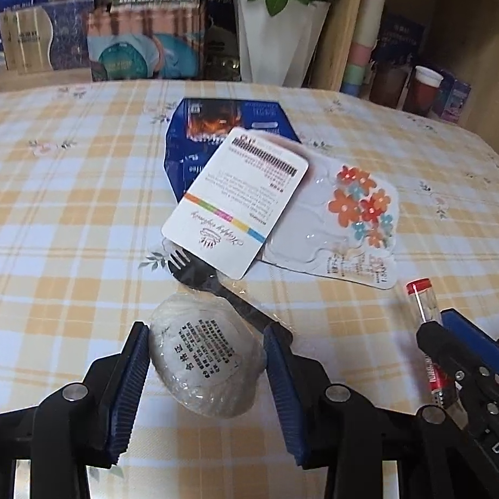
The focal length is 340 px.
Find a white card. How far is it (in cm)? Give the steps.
Pixel: (239, 203)
Opposite edges: (199, 174), (276, 223)
Span in pixels = √((276 - 199)² + (223 - 174)²) = 91 px
Real span ≈ 6.9 cm
Depth = focal length · real span / span in pixels = 340 · 6.9 / 91 = 25.8 cm
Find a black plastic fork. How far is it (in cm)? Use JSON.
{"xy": [212, 281], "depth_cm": 23.4}
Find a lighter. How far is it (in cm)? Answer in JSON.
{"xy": [422, 303], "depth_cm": 16.7}
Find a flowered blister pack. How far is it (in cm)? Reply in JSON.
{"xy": [348, 219], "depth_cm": 26.5}
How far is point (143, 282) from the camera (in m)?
0.235
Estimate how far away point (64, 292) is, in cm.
22.3
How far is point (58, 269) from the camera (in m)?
0.237
